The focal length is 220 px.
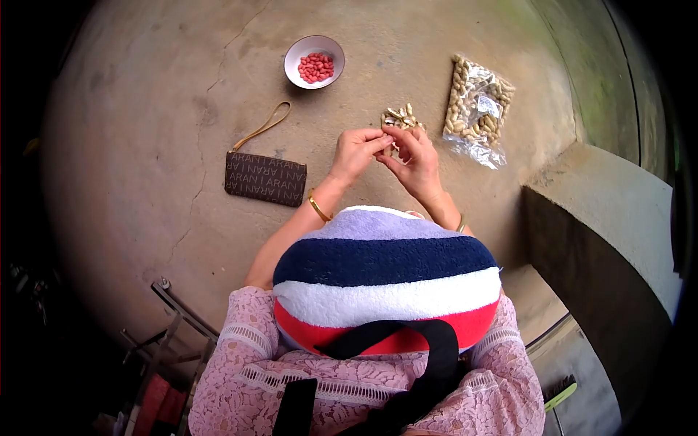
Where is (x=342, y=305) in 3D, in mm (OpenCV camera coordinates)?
(-4, 65, 163)

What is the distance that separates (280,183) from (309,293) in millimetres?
369

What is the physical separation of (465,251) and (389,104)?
36.9cm

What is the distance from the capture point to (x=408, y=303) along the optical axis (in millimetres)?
162

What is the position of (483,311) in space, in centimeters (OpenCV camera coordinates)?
(12.1, 8.1, 16.0)

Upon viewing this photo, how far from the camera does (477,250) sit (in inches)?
7.23

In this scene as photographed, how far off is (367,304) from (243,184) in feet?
1.423

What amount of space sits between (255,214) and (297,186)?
5.63 inches

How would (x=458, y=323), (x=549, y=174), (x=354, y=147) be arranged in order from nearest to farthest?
(x=458, y=323) → (x=354, y=147) → (x=549, y=174)

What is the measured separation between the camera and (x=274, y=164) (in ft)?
1.513

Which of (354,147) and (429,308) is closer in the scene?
(429,308)

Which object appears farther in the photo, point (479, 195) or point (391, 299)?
point (479, 195)

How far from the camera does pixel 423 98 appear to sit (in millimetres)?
422

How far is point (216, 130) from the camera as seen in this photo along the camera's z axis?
43.6cm

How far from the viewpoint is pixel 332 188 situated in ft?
1.042

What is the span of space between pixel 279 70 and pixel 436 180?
388 millimetres

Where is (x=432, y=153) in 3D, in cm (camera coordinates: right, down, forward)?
(12.5, -9.8, 30.2)

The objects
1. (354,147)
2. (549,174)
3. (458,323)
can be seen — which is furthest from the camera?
(549,174)

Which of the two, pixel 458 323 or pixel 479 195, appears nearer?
pixel 458 323

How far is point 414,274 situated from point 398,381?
0.115m

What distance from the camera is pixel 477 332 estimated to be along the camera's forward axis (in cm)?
16.4

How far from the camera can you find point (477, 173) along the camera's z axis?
502mm

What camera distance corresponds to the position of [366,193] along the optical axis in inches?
20.50
